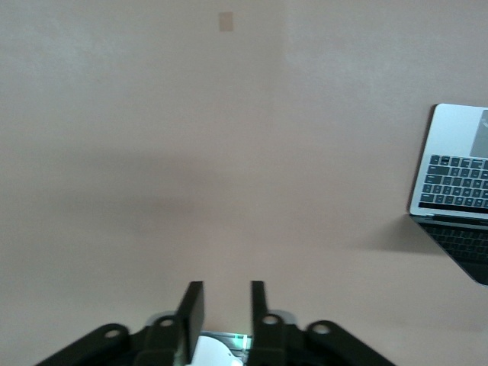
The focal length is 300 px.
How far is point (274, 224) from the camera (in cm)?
59.3
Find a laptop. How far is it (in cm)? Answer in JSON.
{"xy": [450, 196], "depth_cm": 56.2}
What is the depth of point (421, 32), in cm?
49.3
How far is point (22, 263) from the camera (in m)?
0.636
